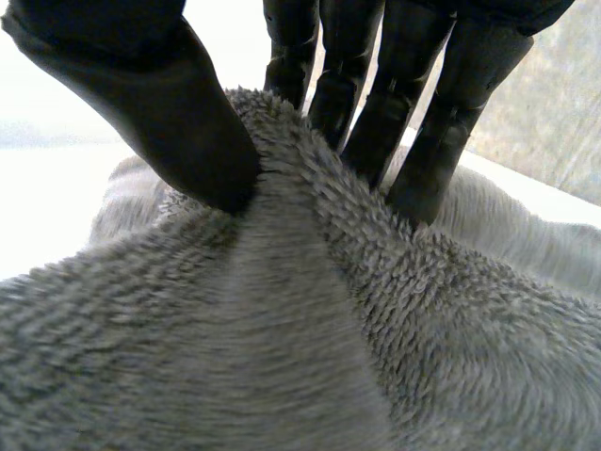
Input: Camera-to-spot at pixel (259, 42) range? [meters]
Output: 0.732
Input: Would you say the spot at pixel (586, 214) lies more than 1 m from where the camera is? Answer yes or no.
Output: No
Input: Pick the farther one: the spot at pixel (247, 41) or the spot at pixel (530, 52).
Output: spot at pixel (247, 41)
